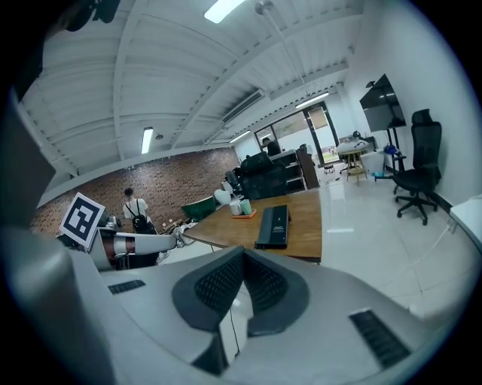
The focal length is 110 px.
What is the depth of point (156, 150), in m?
3.13
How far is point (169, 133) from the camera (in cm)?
282.8
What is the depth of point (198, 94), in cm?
181.8
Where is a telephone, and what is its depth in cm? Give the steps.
Position in the image: (273, 225)
Opposite edges: (260, 226), (288, 226)
Span in pixels = 288 - 260 = 28 px
Physical span ~ 11.3 cm
Depth = focal length * physical span / span in pixels = 110 * 11.3 / 28 = 44.4 cm
